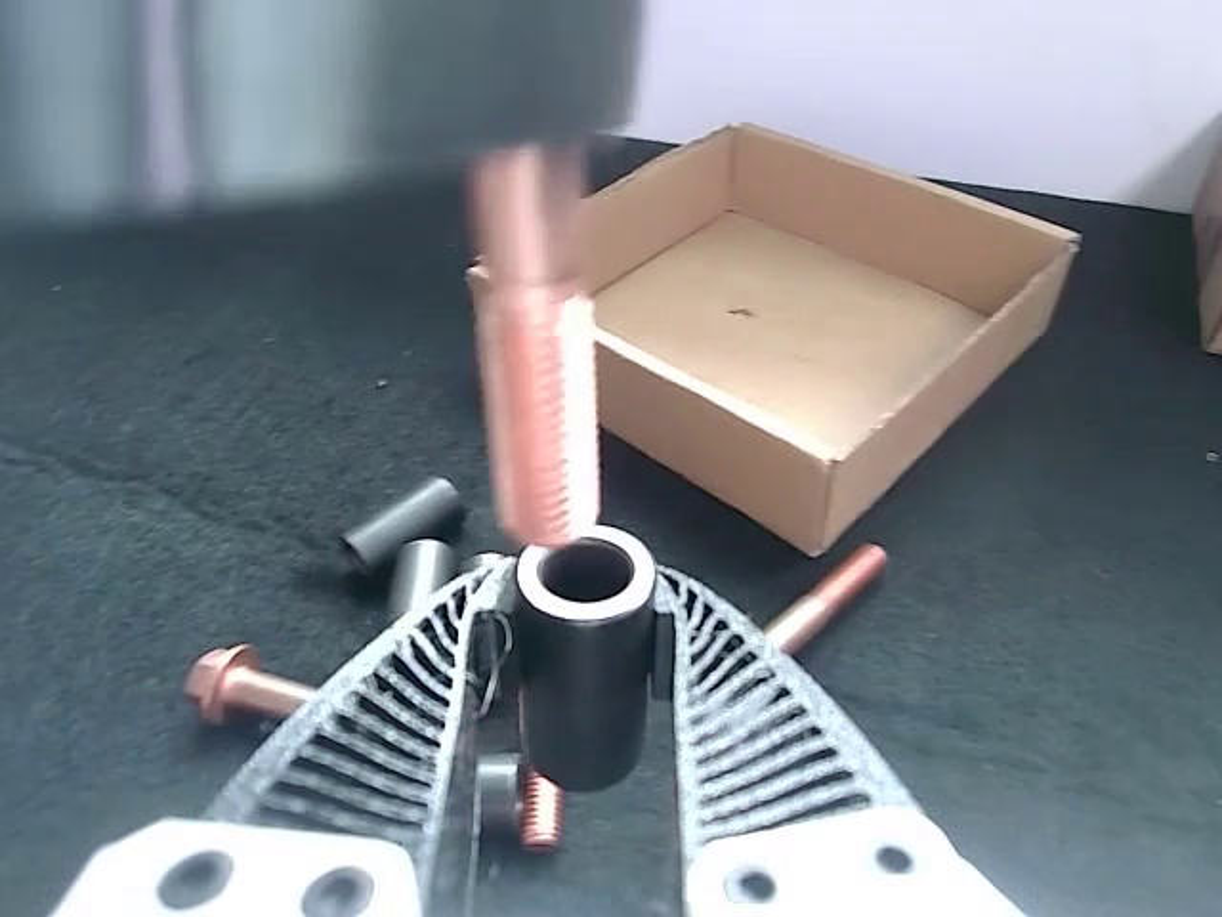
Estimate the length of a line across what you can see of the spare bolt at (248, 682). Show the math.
Physical size ≈ 1.7 cm
Endpoints: (245, 644), (251, 710)
Size in pixels = √((251 − 245)² + (710 − 644)²) = 66 px
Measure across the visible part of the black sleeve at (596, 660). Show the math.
Physical size ≈ 2.1 cm
Endpoints: (518, 660), (655, 660)
Size in pixels = 655 − 518 = 137 px
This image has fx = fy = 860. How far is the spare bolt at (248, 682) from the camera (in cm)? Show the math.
Distance = focal length × physical size ÷ size in pixels = 860 × 1.7 ÷ 66 = 22.2 cm
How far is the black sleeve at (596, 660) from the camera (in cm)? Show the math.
Distance = focal length × physical size ÷ size in pixels = 860 × 2.1 ÷ 137 = 13.2 cm
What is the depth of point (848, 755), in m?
0.097
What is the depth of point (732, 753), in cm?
9.8
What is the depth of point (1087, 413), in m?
0.302
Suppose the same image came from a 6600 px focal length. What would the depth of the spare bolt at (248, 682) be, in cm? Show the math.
Distance = focal length × physical size ÷ size in pixels = 6600 × 1.7 ÷ 66 = 170.0 cm
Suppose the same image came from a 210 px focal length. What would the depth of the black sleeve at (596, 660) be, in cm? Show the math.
Distance = focal length × physical size ÷ size in pixels = 210 × 2.1 ÷ 137 = 3.2 cm
